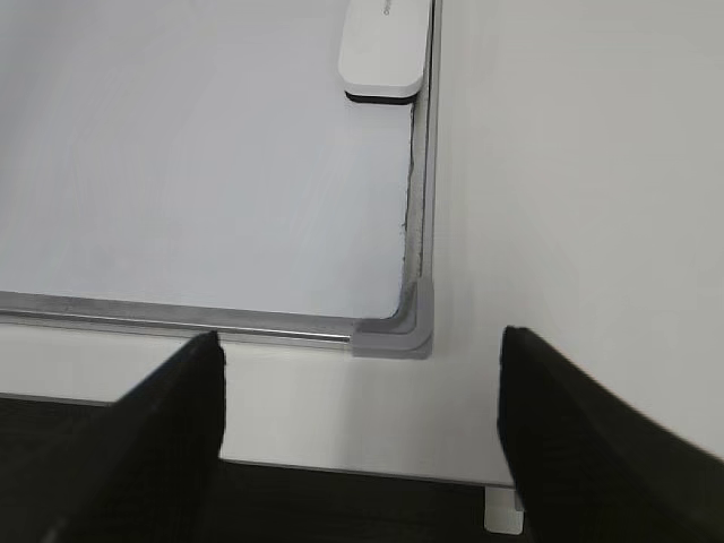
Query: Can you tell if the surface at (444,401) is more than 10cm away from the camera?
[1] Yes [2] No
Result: 1
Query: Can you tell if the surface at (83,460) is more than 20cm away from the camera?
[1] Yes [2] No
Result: 2
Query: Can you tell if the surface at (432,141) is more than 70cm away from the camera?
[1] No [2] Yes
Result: 1
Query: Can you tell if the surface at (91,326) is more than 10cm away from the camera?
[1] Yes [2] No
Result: 1
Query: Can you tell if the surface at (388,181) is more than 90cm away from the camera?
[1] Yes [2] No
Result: 2
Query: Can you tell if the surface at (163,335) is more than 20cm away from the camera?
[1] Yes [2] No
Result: 1
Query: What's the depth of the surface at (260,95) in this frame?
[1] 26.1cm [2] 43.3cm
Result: 2
